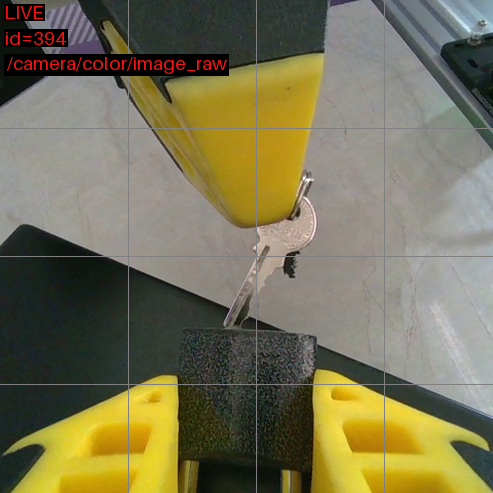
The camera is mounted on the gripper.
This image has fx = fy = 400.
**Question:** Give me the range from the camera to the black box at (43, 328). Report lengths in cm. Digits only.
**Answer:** 12.3

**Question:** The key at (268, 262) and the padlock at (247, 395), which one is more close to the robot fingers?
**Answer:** padlock

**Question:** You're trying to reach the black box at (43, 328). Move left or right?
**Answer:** left

